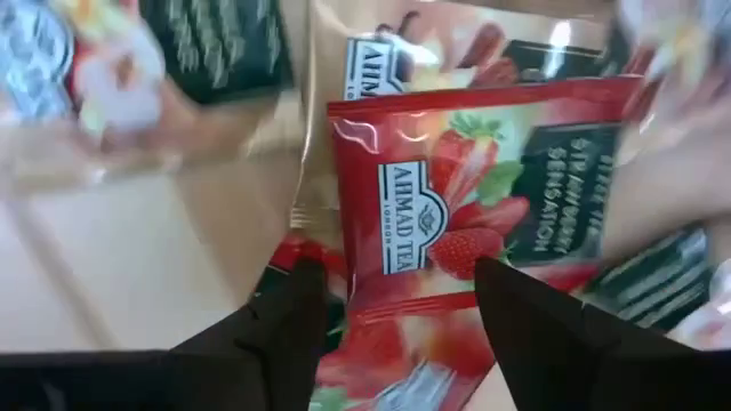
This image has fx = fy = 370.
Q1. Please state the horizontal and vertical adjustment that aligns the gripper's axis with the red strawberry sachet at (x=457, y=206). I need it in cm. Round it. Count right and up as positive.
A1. [+1, +2]

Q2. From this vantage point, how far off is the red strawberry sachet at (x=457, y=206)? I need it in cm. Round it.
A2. 10

